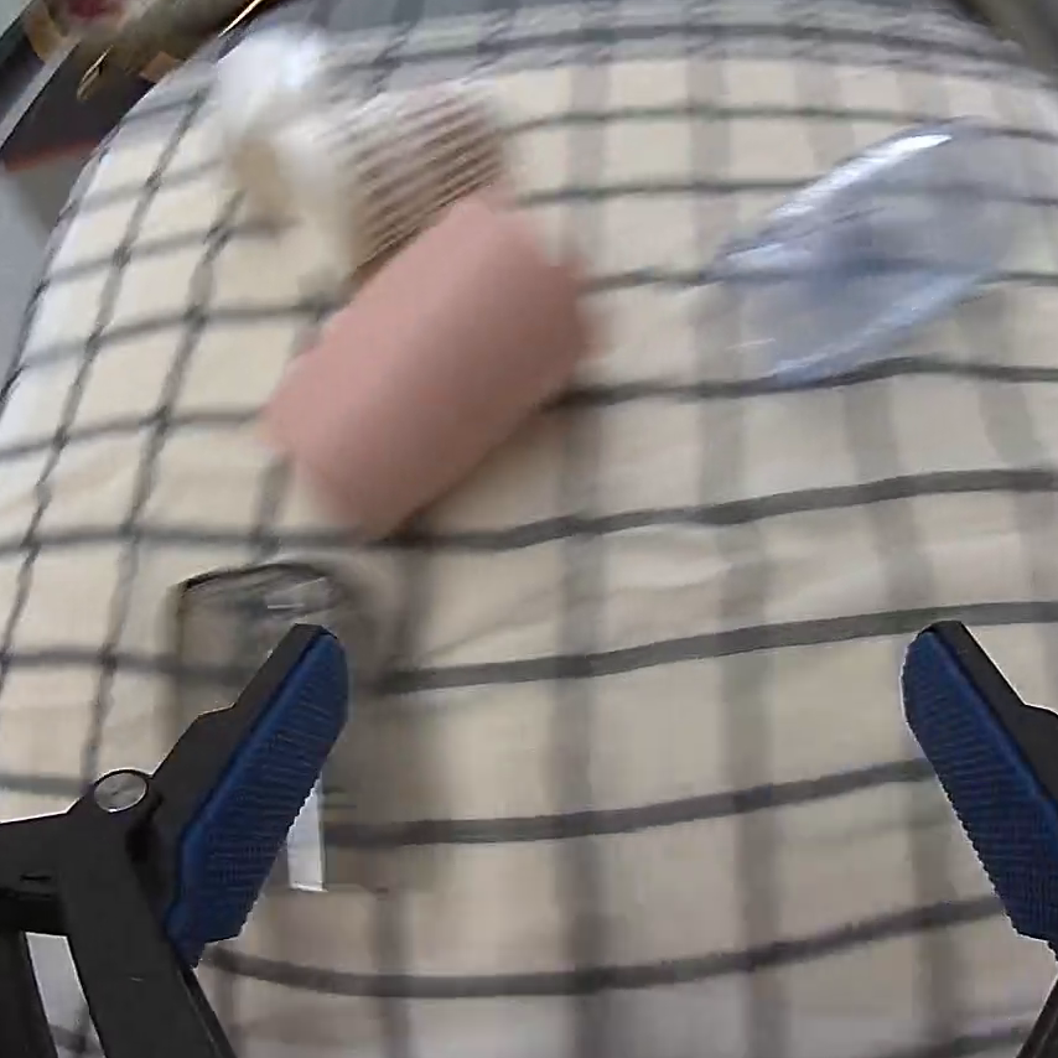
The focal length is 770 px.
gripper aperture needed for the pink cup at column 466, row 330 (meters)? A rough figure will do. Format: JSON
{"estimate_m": 0.07}
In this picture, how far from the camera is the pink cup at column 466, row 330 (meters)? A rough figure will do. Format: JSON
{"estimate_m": 0.23}
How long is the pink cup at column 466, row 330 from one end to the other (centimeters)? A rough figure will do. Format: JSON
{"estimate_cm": 10}
